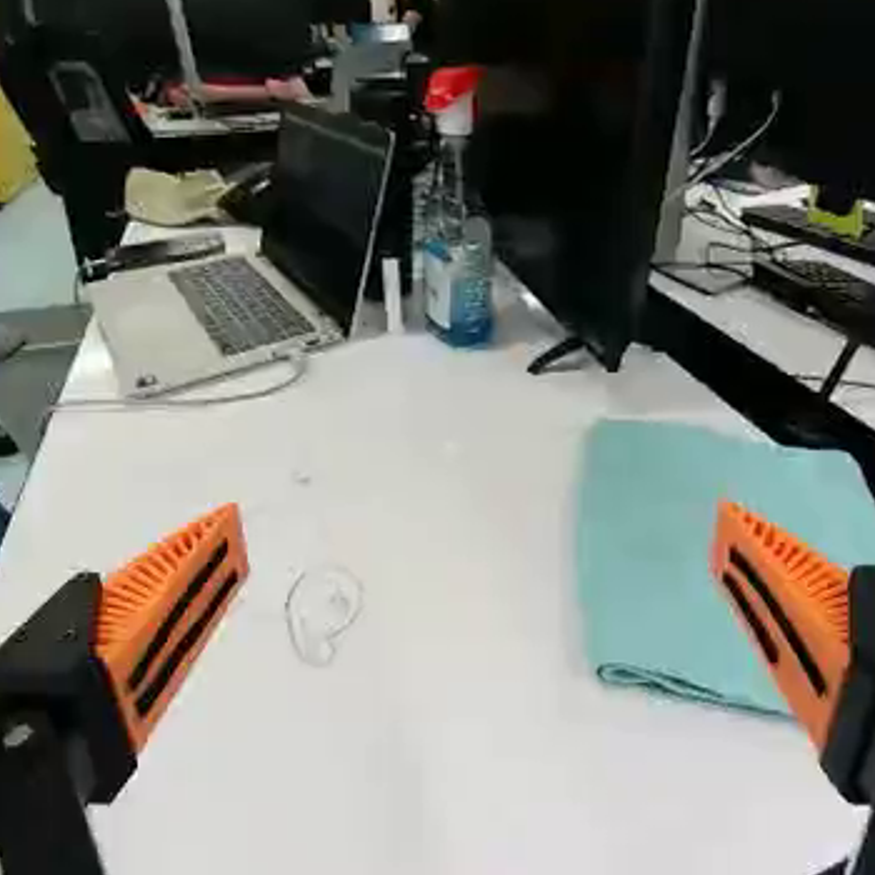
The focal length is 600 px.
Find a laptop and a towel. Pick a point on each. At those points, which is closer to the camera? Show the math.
Laptop: at (228, 308), depth ≈ 70.2 cm
Towel: at (696, 576), depth ≈ 38.4 cm
Depths: 38.4 < 70.2
Closer to the camera: towel
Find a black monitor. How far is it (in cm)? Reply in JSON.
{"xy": [576, 113], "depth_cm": 51.5}
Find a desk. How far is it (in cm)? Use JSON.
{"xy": [433, 788], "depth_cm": 28.6}
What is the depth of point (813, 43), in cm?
65.5
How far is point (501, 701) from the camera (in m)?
0.32
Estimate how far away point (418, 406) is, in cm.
56.2
